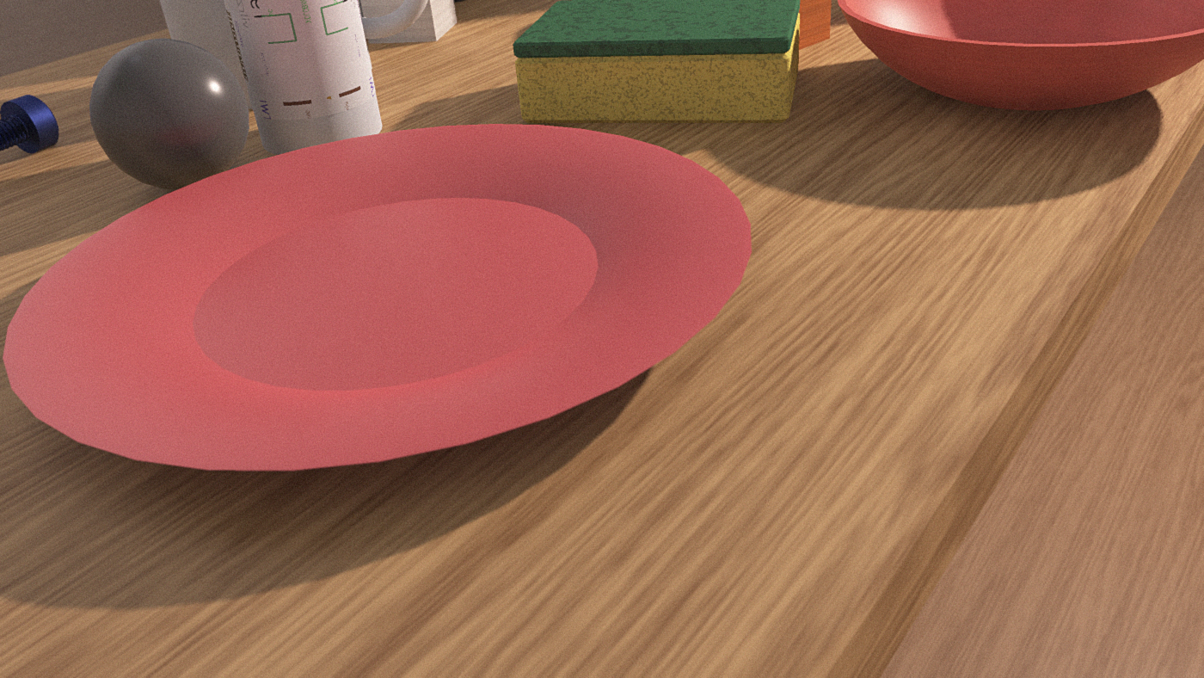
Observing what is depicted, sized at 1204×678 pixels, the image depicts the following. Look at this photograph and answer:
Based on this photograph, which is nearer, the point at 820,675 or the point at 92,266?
the point at 820,675

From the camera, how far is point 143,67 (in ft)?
1.134

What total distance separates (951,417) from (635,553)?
80 mm

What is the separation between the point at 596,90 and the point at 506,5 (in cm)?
23.0

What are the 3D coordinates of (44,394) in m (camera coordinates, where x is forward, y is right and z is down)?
(0.234, -0.129, 0.013)

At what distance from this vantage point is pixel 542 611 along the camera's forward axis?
0.600 ft

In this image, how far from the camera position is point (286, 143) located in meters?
0.399

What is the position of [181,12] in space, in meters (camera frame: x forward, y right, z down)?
(0.446, -0.186, -0.144)

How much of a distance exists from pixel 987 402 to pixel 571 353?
0.095 m

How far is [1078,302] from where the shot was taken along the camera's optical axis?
271 millimetres

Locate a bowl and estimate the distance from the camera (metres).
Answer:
(1032,64), 0.337 metres

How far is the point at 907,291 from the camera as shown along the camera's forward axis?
271mm

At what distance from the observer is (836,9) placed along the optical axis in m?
0.531

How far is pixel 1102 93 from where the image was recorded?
13.86 inches

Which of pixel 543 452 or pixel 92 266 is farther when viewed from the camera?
pixel 92 266

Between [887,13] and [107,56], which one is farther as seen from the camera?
[107,56]

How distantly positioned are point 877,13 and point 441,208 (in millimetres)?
219

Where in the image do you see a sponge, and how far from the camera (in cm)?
(660, 62), 38.6 cm

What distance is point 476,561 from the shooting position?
7.69 inches
